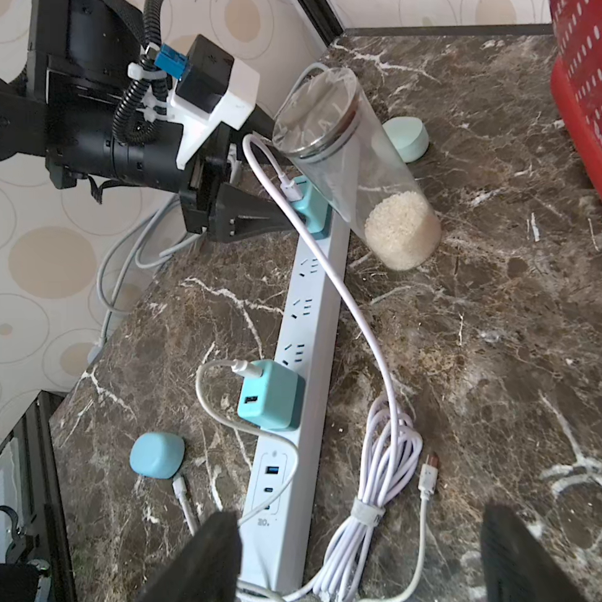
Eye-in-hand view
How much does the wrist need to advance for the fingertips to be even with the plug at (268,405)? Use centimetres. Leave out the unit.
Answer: 17.0
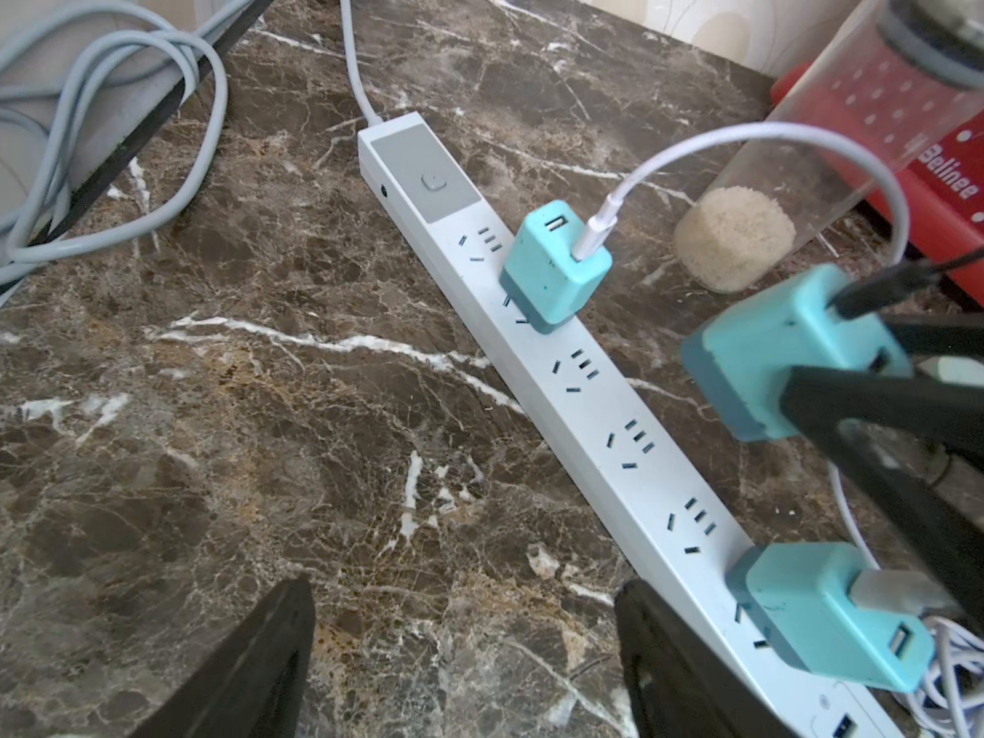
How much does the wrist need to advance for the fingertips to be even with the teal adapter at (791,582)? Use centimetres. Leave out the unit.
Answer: 3.9
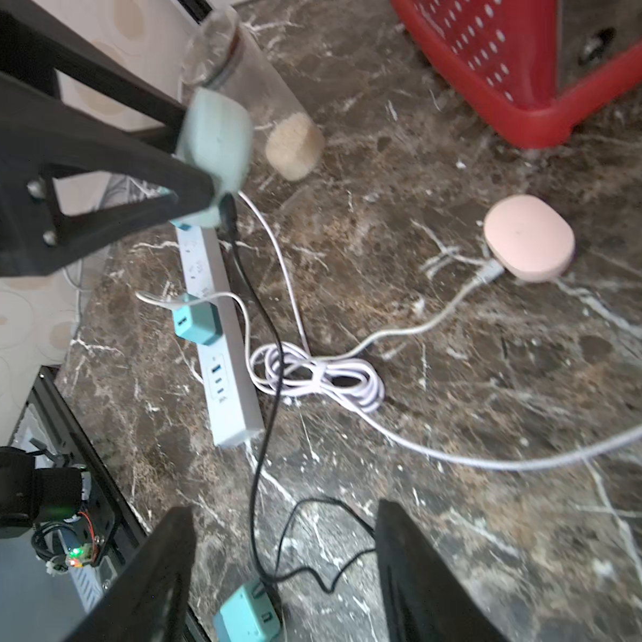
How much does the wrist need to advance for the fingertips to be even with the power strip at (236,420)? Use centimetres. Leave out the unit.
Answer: 20.5
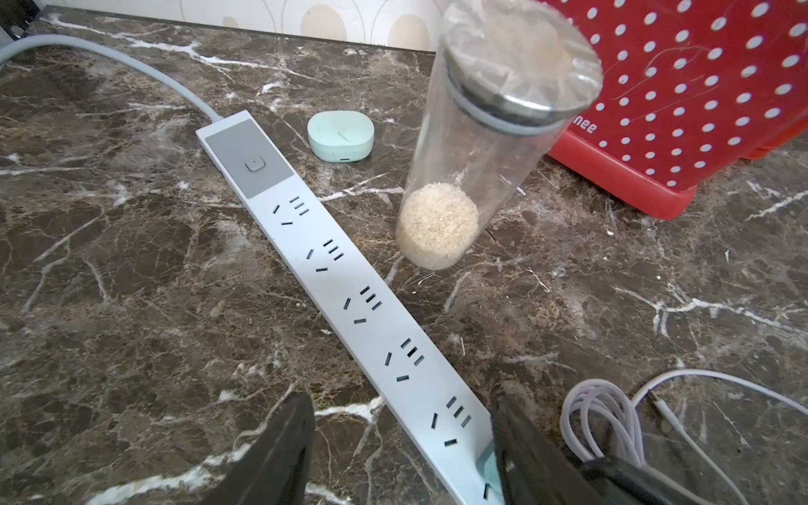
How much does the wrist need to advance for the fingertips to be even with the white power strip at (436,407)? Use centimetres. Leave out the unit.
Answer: 4.9
